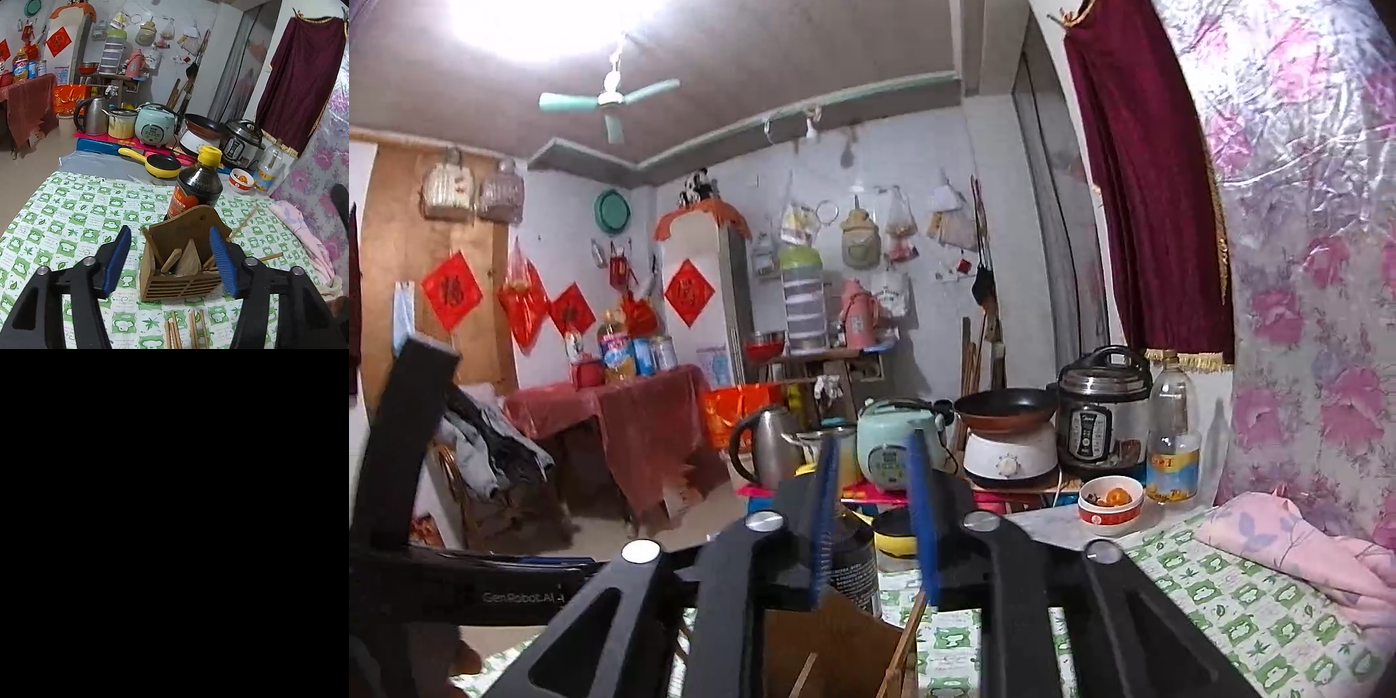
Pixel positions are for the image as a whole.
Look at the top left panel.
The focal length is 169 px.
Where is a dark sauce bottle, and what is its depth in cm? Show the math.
Location: (196, 188)
Endpoints: (177, 179), (221, 193)
Size in pixels = √((221 − 177)² + (193 − 179)²) = 46 px
True size ≈ 6.9 cm
Distance = focal length × true size / size in pixels = 169 × 6.9 / 46 = 25.4 cm
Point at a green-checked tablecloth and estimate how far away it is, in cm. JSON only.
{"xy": [75, 216], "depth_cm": 37.8}
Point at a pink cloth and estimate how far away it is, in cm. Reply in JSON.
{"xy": [304, 232], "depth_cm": 48.9}
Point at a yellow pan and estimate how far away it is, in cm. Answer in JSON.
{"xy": [160, 164], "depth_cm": 66.1}
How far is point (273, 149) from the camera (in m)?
0.66
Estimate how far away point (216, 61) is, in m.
1.61
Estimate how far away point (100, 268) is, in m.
0.07
